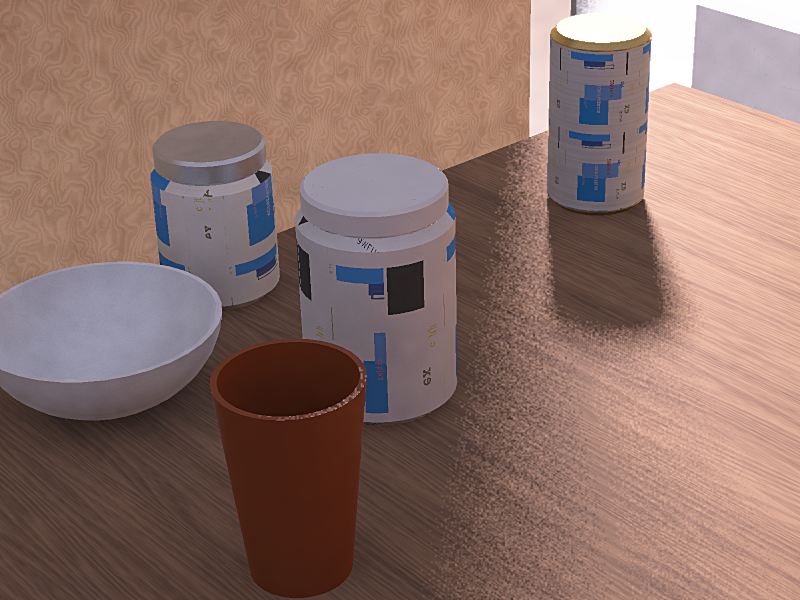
**distance from the bowl at (105,338) to the jar at (217,208)? A rough figure will do.**
~0.10 metres.

**Next: the bowl at (105,338) or the cup at (293,459), which is closer to the camera?**
The cup.

**Which is nearer to us in this shot, the jar at (217,208) or the spot at pixel (290,444)?**
The spot at pixel (290,444).

**The spot at pixel (536,127) is how far from the camera? A rough figure will do.**
~2.66 metres.

